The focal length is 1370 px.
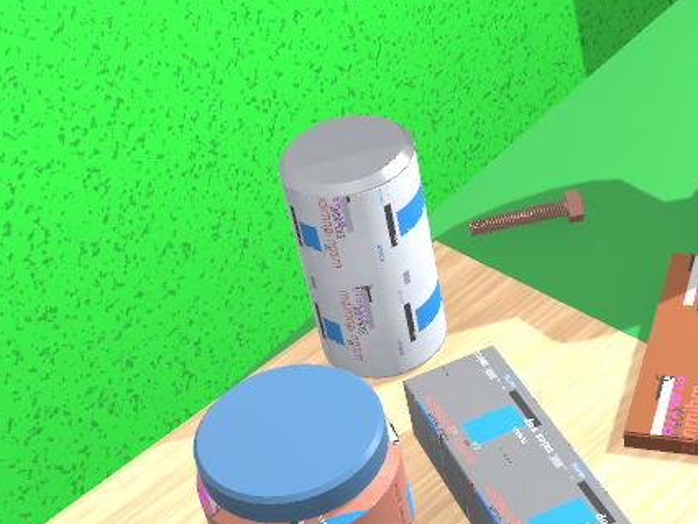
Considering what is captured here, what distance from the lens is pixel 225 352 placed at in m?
1.249

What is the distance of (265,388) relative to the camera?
56.4 cm

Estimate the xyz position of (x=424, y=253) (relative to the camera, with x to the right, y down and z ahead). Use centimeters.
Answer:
(3.7, -0.4, 67.1)

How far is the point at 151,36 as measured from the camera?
3.517 feet

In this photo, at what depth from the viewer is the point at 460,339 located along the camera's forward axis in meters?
0.715

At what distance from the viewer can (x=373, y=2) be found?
125.9 cm

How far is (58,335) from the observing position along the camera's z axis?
3.573ft

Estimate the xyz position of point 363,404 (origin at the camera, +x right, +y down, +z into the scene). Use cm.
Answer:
(0.6, 5.7, 54.6)

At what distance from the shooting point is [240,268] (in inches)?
48.43

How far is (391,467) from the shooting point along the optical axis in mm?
542

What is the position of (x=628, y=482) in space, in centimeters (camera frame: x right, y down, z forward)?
(12.5, 9.9, 61.9)

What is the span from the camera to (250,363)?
1.280m
